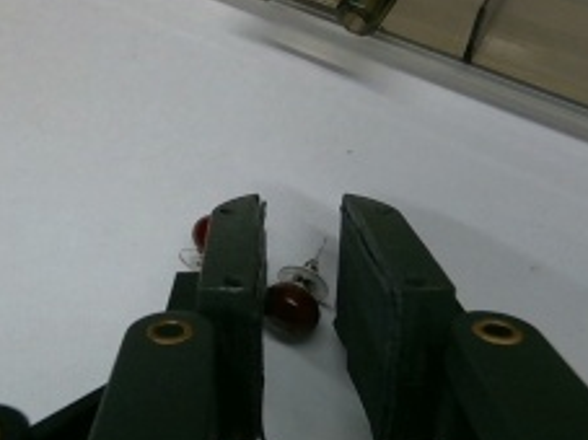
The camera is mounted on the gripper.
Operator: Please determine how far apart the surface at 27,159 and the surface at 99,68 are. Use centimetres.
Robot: Best guess: 3 cm.
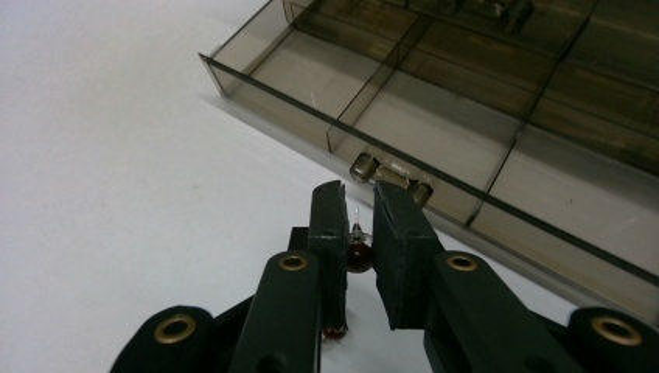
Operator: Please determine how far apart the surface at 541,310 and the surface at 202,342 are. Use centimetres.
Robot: Best guess: 13 cm.
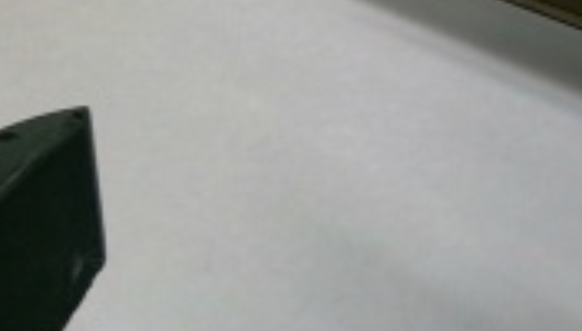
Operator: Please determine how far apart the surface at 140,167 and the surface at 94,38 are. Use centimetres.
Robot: Best guess: 5 cm.
